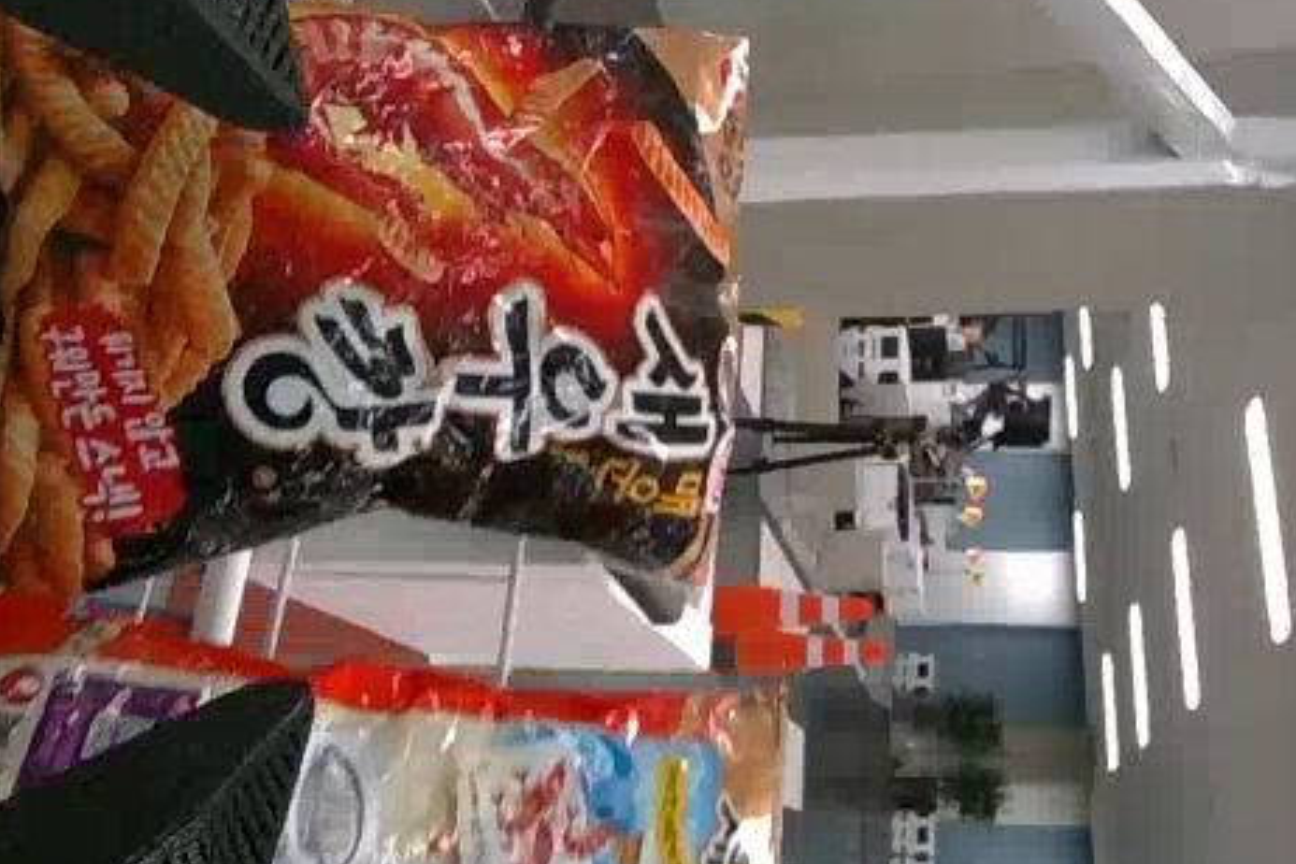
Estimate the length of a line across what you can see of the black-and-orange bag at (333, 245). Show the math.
Real span ≈ 11.8 cm
Edges: (322, 522), (343, 12)
Span in pixels = √((343 − 322)² + (522 − 12)²) = 510 px
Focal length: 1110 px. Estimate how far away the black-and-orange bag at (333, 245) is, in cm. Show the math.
Distance = focal length × real span / span in pixels = 1110 × 11.8 / 510 = 25.7 cm
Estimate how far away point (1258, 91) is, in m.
1.768
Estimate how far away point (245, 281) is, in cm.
24.7
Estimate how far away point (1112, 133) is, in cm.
34.0
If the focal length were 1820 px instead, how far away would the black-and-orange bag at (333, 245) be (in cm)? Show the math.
Distance = focal length × real span / span in pixels = 1820 × 11.8 / 510 = 42.1 cm
